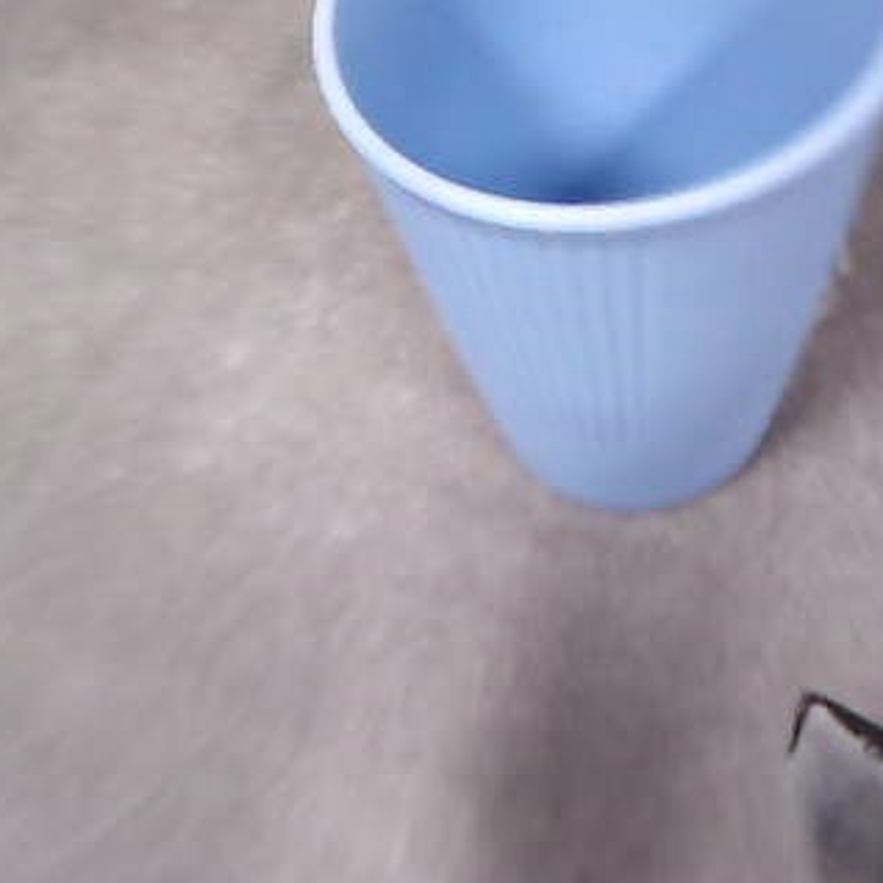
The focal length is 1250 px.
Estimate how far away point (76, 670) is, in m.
0.262
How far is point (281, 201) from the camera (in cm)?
31.1
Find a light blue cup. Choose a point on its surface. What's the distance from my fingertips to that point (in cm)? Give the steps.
Where the fingertips would meet: pixel (359, 723), depth ≈ 13.4 cm
Light blue cup: pixel (620, 48), depth ≈ 21.3 cm
Ahead = object depth − fingertip depth = 21.3 − 13.4 = 7.9 cm
Right of the fingertips ≈ 4.4 cm
Down from the fingertips ≈ -9.9 cm
Distance = √(ahead² + right² + down²) = √(7.9² + 4.4² + (-9.9)²) = 13.4 cm
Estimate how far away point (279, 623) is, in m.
0.257
